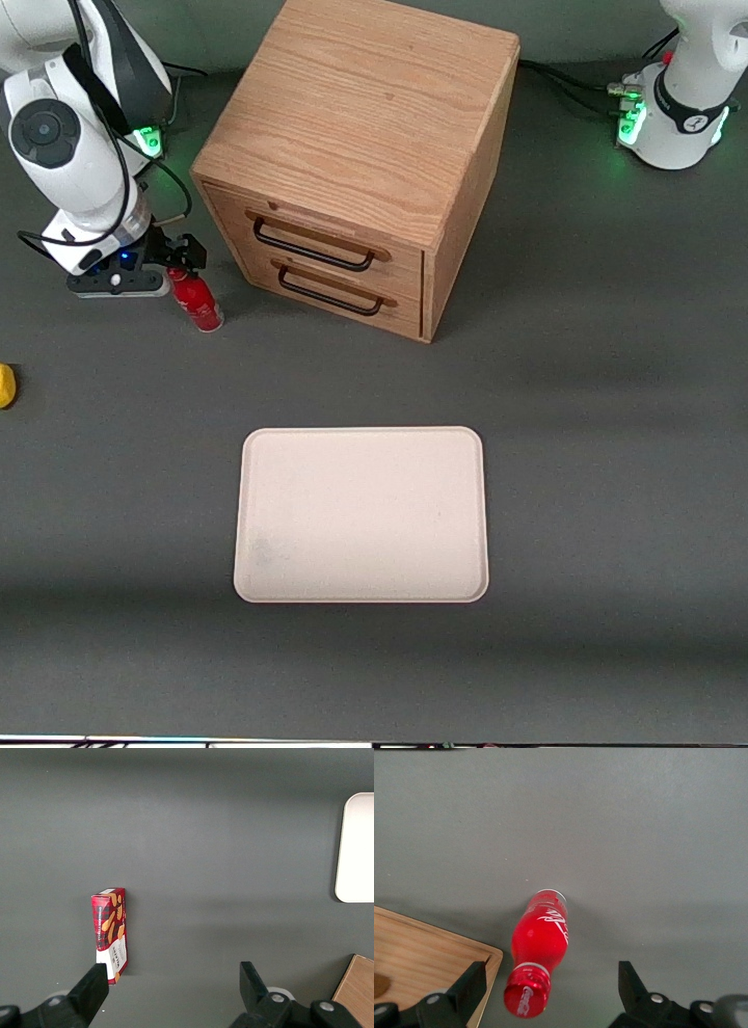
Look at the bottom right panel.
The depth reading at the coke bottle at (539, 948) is 18.6 cm.
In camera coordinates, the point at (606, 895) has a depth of 31.8 cm.
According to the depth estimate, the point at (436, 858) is 30.0 cm from the camera.
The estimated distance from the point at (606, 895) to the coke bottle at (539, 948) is 15.9 cm.
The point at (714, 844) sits 30.3 cm from the camera.
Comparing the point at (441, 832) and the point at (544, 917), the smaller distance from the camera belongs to the point at (544, 917).
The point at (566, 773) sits 27.8 cm from the camera.
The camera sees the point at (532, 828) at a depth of 29.3 cm.
